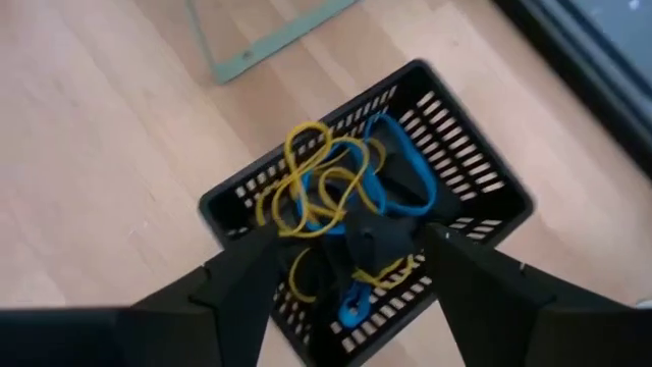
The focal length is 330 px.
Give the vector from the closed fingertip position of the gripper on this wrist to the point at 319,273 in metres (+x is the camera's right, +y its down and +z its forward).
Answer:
(-0.014, 0.038, 0.095)

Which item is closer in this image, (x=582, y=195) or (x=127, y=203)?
(x=127, y=203)

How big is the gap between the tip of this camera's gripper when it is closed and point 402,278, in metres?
0.100

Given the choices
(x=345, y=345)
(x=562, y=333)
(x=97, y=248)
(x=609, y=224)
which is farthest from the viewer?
(x=609, y=224)

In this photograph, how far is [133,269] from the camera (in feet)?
0.672

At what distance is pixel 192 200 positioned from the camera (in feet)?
0.714

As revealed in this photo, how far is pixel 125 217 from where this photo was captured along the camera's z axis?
210mm

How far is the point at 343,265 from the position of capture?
0.198m

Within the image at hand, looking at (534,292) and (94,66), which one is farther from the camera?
(94,66)

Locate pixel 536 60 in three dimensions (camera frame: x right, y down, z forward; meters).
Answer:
(0.178, -0.102, 0.277)

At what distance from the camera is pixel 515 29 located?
0.918 feet

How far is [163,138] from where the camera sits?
223 millimetres

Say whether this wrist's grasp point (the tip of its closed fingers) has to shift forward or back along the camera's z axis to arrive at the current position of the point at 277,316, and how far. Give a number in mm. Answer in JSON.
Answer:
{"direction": "forward", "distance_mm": 52}

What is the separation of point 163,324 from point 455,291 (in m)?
0.071

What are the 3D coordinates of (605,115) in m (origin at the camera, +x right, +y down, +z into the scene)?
(0.228, -0.053, 0.267)

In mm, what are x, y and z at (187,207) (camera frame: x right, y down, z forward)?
(-90, 17, 216)

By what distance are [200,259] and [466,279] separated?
0.575ft

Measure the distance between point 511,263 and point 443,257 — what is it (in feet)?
0.063

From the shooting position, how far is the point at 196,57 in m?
0.237

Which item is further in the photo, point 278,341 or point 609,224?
point 609,224

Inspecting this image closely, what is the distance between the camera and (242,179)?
17.3cm

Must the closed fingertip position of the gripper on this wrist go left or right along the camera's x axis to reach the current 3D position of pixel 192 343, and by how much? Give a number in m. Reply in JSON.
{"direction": "left", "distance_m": 0.030}

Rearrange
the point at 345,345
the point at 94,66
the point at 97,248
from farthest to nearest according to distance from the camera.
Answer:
the point at 94,66 > the point at 97,248 > the point at 345,345

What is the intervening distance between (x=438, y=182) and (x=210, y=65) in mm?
181

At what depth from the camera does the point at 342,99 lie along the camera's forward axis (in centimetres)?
24.6

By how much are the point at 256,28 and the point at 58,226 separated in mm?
188

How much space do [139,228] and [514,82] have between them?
302mm
